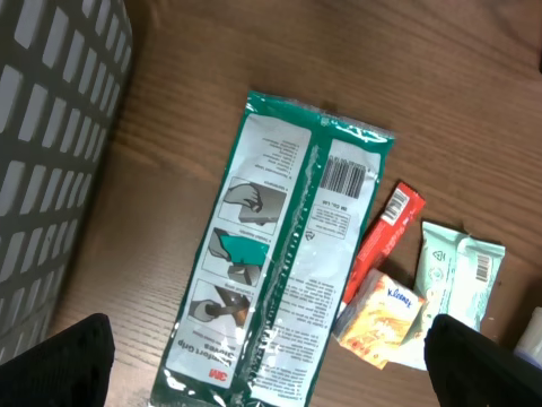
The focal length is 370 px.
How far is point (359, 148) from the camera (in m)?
0.331
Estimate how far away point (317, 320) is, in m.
0.322
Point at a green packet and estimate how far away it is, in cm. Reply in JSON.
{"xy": [244, 354], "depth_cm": 31.9}
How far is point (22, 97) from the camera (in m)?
0.154
